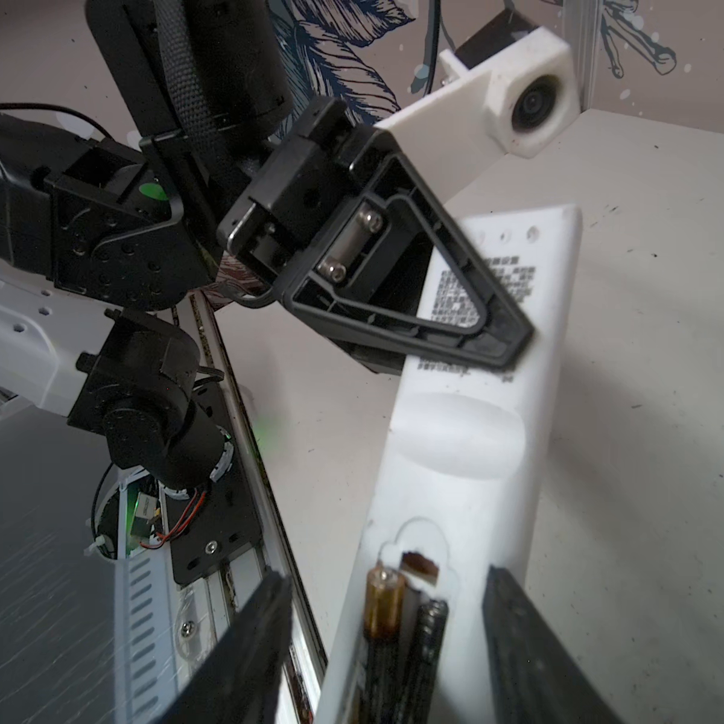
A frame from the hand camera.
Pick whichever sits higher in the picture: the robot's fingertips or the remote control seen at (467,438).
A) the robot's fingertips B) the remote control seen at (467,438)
B) the remote control seen at (467,438)
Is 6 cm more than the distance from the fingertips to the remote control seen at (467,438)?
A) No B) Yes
B) Yes
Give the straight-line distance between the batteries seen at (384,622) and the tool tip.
1.6 cm
